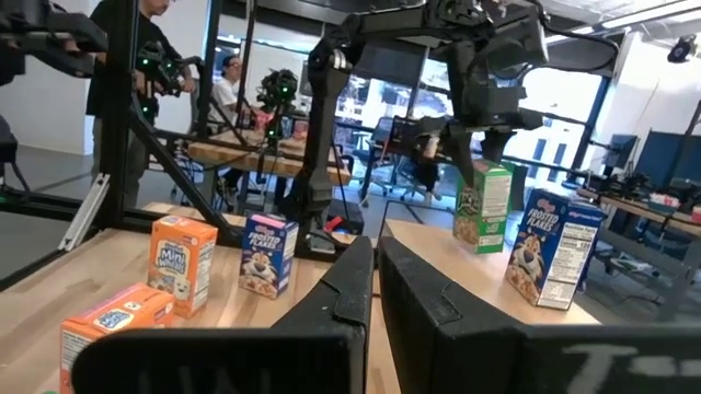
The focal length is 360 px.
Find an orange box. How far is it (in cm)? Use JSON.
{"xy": [139, 308], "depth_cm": 29.3}
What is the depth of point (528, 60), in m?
0.469
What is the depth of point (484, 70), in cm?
50.3
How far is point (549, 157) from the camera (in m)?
4.826
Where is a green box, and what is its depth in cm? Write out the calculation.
Pixel: (483, 201)
Edges: (477, 253), (487, 160)
Apparent size = √((487 − 477)² + (253 − 160)²) = 94 px
True size ≈ 13.5 cm
Distance from the camera = focal length × true size / apparent size = 360 × 13.5 / 94 = 51.7 cm
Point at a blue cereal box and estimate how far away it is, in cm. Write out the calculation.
Pixel: (561, 223)
Edges: (534, 305), (569, 198)
Apparent size = √((569 − 534)² + (305 − 198)²) = 113 px
True size ≈ 12.2 cm
Distance from the camera = focal length × true size / apparent size = 360 × 12.2 / 113 = 38.9 cm
